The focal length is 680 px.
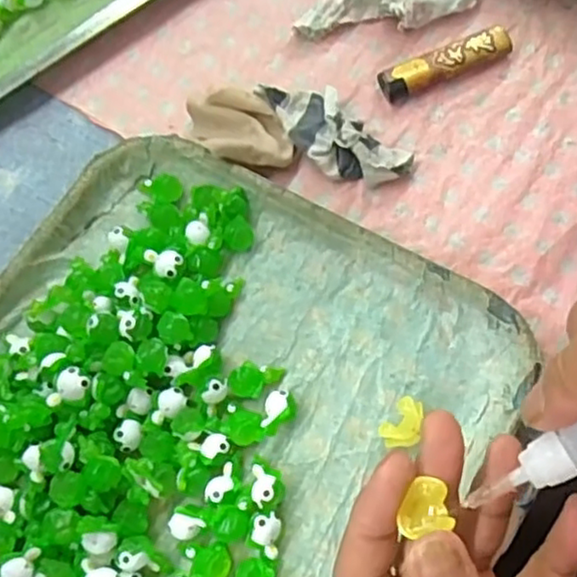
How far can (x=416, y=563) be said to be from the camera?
8.15 inches

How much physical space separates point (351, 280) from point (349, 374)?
0.164ft

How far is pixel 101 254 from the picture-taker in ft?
1.25

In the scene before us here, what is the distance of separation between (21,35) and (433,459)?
378 mm

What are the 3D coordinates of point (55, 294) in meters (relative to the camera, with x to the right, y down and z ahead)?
(-0.115, 0.003, 0.355)

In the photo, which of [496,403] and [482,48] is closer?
[496,403]

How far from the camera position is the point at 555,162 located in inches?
14.55

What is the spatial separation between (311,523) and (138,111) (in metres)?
0.26

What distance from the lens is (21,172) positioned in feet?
1.36

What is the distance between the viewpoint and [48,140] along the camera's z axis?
420 mm

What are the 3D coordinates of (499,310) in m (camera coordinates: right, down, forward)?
(0.103, 0.011, 0.322)

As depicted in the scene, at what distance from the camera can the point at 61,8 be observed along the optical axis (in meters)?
0.45

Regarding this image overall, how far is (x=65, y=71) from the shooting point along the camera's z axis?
0.43m

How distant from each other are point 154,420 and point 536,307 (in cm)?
19.9

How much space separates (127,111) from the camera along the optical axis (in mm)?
420

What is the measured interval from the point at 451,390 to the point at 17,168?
28.0 cm

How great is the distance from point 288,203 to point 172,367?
4.06 inches

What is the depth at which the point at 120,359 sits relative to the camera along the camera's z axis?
0.33 m

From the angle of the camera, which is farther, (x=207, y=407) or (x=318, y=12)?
(x=318, y=12)

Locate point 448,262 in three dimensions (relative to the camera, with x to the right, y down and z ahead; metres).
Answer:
(0.087, -0.014, 0.359)

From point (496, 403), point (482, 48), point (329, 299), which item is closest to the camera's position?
point (496, 403)

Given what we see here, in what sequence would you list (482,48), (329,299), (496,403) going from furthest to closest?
(482,48) > (329,299) > (496,403)
